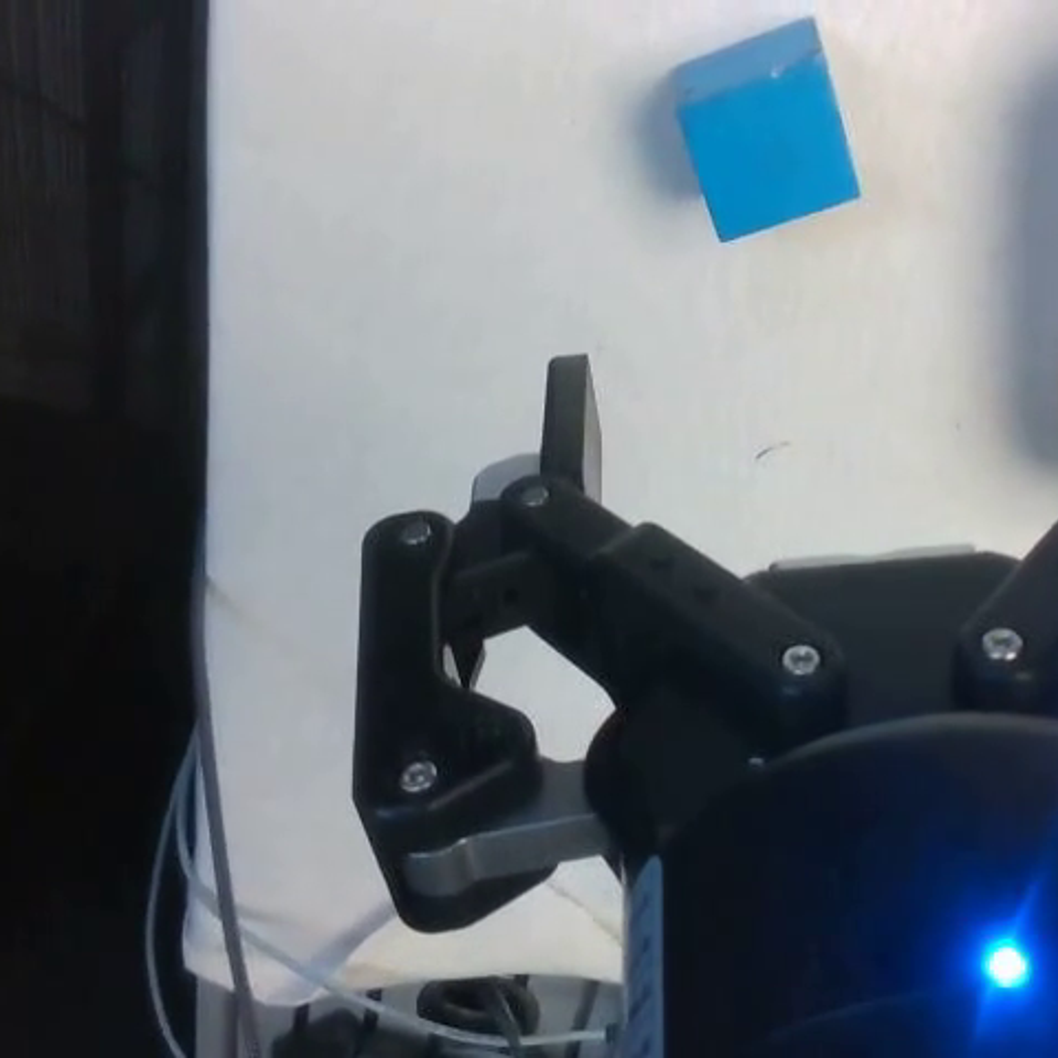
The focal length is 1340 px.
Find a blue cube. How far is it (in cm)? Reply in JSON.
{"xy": [768, 131], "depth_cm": 43.4}
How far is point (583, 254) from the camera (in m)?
0.513
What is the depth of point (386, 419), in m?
0.557
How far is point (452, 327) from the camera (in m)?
0.532
